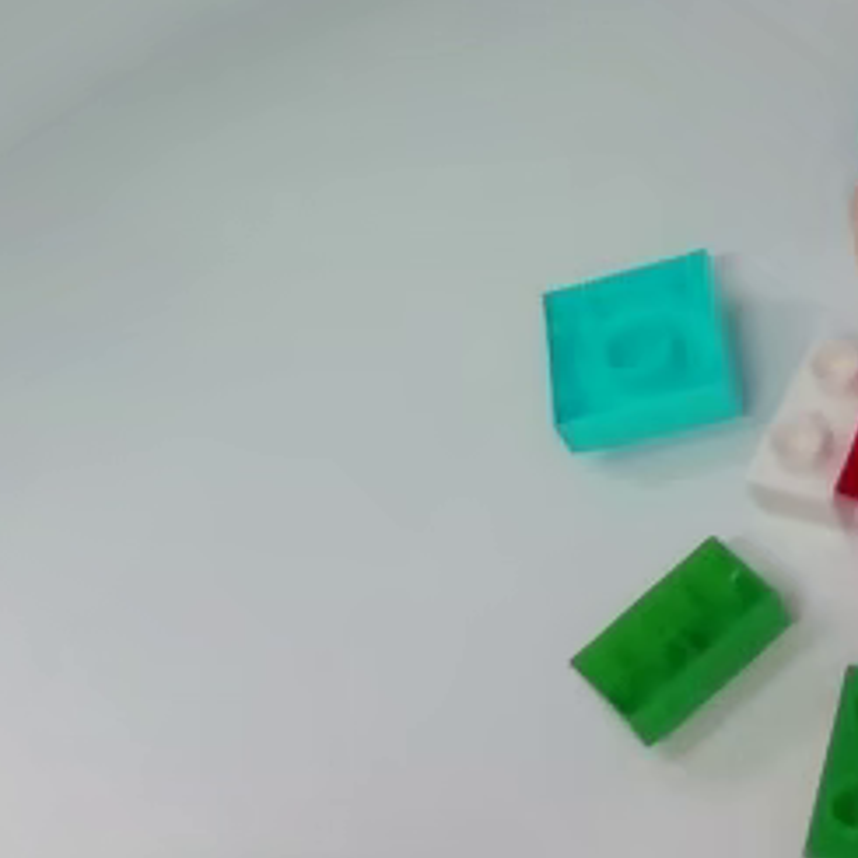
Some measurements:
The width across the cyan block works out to 1.3 inches.
